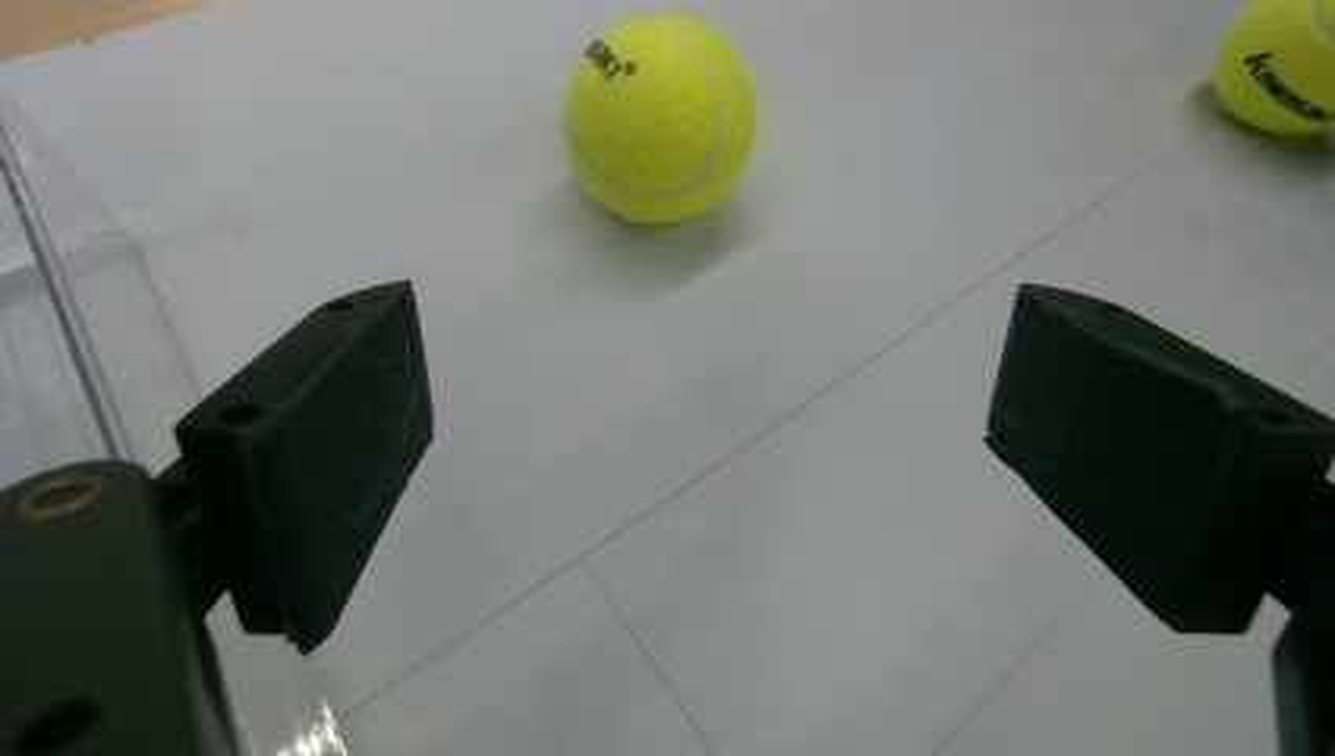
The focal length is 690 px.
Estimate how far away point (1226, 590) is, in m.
0.07
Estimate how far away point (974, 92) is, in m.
0.31
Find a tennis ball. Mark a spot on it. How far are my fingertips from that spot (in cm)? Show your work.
Where the fingertips would meet: at (697, 348), depth ≈ 10.8 cm
Tennis ball: at (659, 89), depth ≈ 20.2 cm
Forward = object depth − fingertip depth = 20.2 − 10.8 = 9.4 cm
Right of the fingertips ≈ -0.7 cm
Down from the fingertips ≈ -8.1 cm
Total distance = √(forward² + right² + down²) = √(9.4² + (-0.7)² + (-8.1)²) = 12.4 cm
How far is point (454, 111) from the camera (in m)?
0.27
